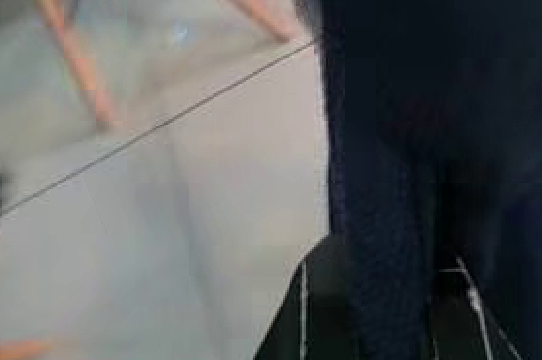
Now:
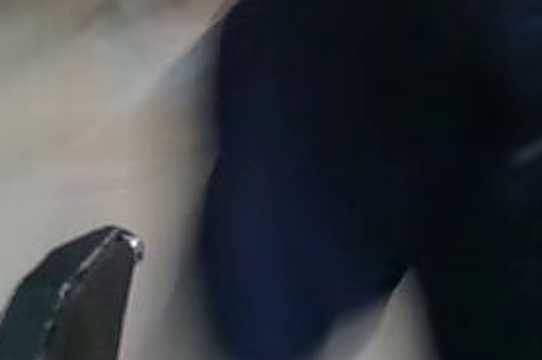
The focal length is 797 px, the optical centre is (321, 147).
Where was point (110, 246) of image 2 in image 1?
on the gripper
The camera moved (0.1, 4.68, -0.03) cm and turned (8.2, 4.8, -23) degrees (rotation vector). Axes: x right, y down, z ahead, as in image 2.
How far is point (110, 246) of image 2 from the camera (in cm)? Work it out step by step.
Match in image 1: it moves with the camera, so can't triangulate
Depth by eye ≈ 9.9 cm
